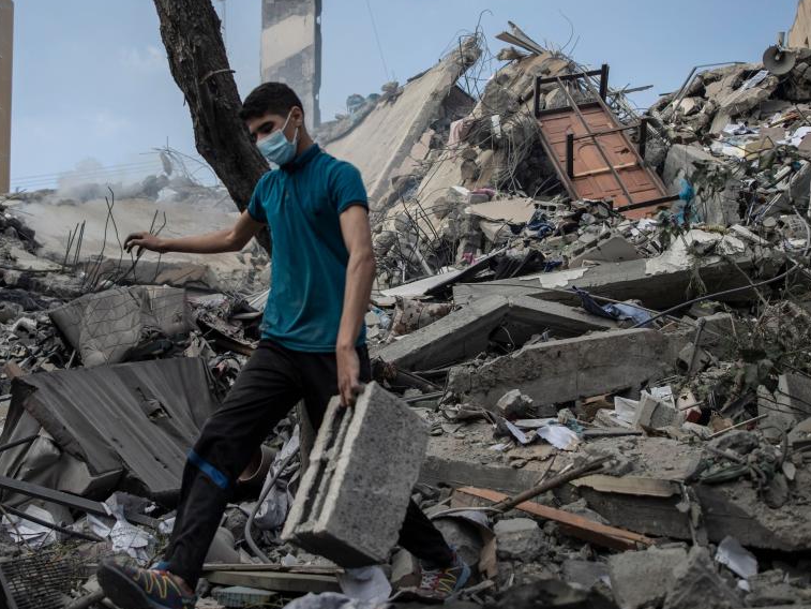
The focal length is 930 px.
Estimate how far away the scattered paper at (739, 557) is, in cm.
306.6
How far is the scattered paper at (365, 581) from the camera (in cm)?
258.8
